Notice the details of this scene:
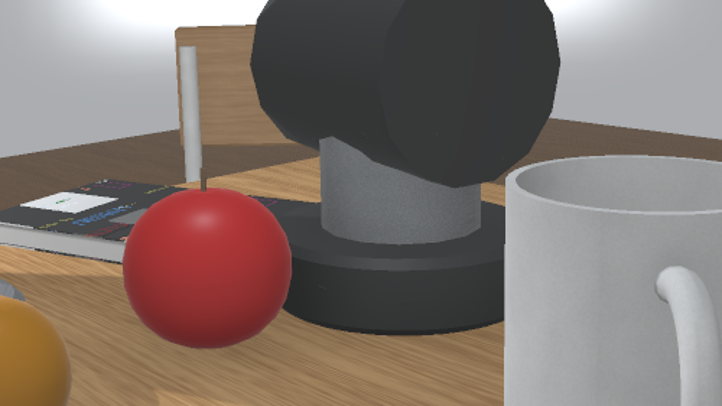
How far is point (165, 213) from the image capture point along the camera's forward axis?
469 millimetres

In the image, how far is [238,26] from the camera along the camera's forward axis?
181.3cm

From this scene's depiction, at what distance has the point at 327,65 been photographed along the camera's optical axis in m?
0.50

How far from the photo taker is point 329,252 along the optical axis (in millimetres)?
507

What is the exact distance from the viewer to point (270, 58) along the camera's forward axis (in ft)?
1.76

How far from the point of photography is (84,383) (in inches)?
17.82

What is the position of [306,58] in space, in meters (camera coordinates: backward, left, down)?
(-0.512, 0.024, -0.065)

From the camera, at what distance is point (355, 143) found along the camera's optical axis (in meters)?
0.51

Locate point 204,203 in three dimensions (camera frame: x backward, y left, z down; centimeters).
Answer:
(-47.0, 6.5, 0.0)

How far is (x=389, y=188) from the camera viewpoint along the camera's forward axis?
1.683 feet

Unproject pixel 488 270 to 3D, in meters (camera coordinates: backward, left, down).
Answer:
(-0.504, -0.055, 0.029)

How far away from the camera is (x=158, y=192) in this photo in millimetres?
721
